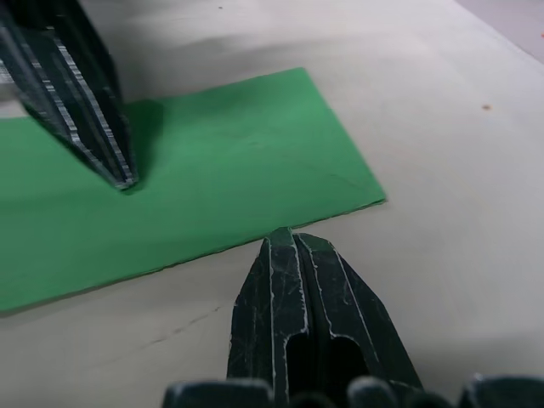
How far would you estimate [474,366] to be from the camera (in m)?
0.086

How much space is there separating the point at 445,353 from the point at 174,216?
88mm

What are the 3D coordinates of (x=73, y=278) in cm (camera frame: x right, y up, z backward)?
(-5.7, -2.2, -9.5)

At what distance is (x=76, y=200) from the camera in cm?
10.9

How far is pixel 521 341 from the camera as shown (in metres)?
0.090

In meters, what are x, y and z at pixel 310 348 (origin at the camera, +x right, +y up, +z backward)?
(0.007, -0.026, -0.060)

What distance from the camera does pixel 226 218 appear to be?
108 mm

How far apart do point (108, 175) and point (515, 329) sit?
129 mm

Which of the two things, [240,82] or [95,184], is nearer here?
[95,184]

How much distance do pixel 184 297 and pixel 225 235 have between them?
22mm

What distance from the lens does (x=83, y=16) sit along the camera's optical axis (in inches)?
4.30

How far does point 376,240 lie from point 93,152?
0.092 meters

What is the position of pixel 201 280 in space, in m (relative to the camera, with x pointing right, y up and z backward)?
(-0.021, -0.023, -0.098)

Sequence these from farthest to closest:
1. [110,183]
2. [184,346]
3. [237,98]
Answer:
1. [237,98]
2. [110,183]
3. [184,346]

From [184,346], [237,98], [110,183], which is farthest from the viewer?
[237,98]

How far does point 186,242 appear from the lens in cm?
10.2

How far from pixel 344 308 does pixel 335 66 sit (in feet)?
0.410

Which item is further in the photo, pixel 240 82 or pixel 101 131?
pixel 240 82

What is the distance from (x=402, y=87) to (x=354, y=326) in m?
0.124

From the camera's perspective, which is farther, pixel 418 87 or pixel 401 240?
pixel 418 87

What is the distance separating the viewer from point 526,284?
0.099m

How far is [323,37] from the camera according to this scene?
168mm

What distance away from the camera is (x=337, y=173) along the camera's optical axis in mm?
120
